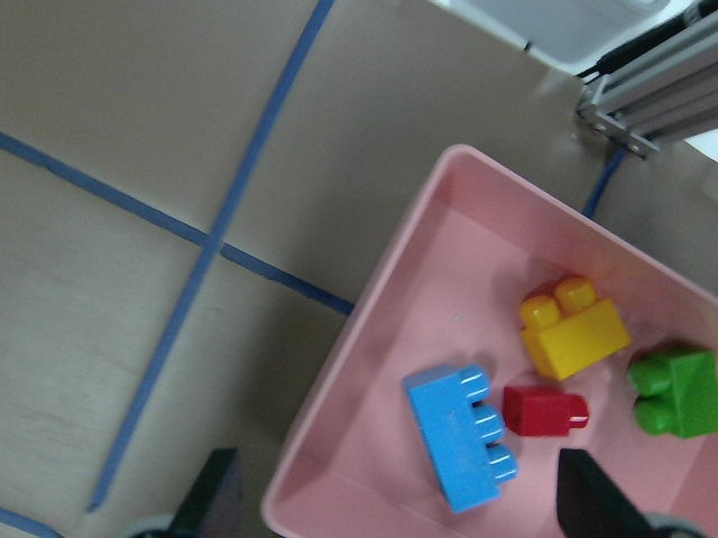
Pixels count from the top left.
Tell me the distance between the surface at (659, 90) and the surface at (237, 136). [inches]
=> 11.1 inches.
What's the depth of the surface at (49, 354) in this frame? [inches]
=> 14.4 inches.
The surface at (264, 132) — depth? [inches]
=> 14.9 inches.
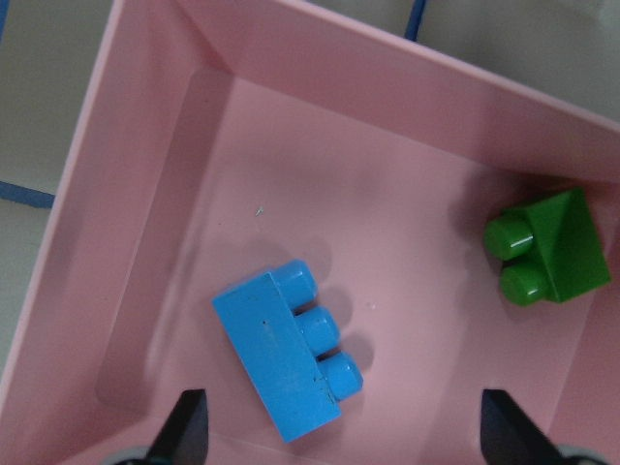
Tell me the distance between the surface at (428, 175) and the surface at (154, 247). [inches]
=> 7.2 inches.
What's the depth of the surface at (428, 175) in this frame? [inches]
=> 11.6 inches.
The surface at (372, 391) — depth? [inches]
=> 11.8 inches.
